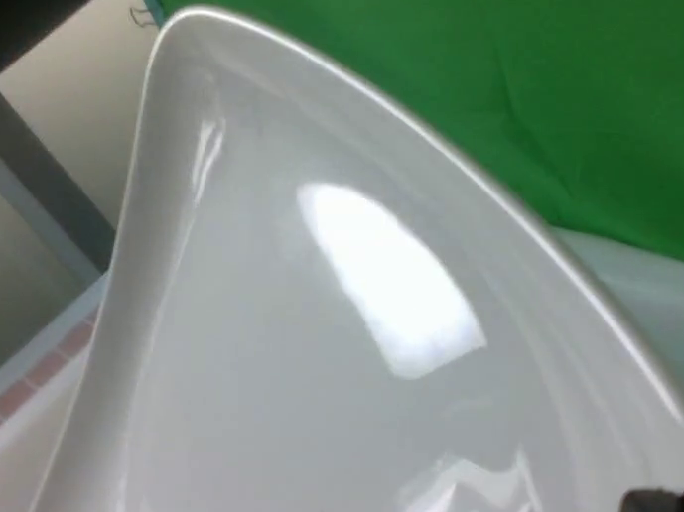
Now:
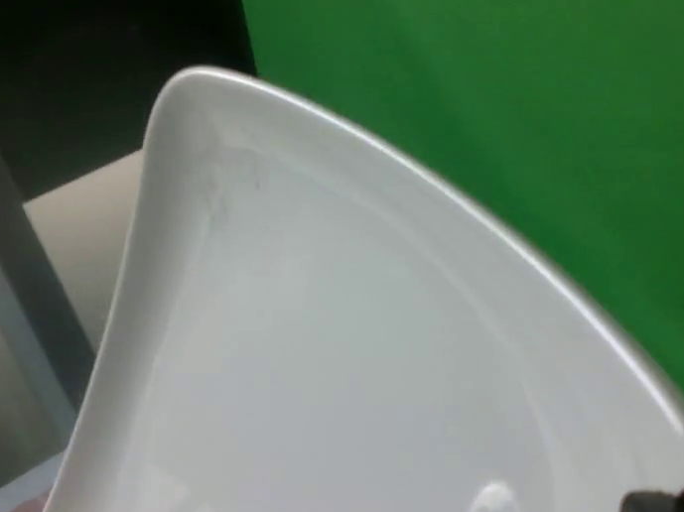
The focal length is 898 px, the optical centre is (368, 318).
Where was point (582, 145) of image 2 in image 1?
out of view
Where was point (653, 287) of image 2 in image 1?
[444, 93]
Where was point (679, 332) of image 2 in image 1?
[472, 127]
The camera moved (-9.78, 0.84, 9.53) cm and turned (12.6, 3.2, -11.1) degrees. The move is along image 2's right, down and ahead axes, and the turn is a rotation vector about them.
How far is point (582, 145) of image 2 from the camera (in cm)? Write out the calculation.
Same point in image 1: out of view, so can't triangulate
Depth by eye ≈ 38.3 cm
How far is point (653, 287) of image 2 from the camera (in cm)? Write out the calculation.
Same point in image 1: (444, 93)
Lens distortion: small
With the camera's turn undone = (444, 93) rotated by (-12.6, -3.2, 11.1) degrees = (414, 308)
Parallax in x = 414 - 653 = -239 px
Pixels from centre = 414 - 368 = 46 px
Depth = (focal length × move right - pixels from centre × move ahead) / parallax = (898 × (-9.78) - 46 × 9.53) / (-239) = (-8782.44 - 438.38) / (-239) = -9220.82 / (-239) = 38.6 cm
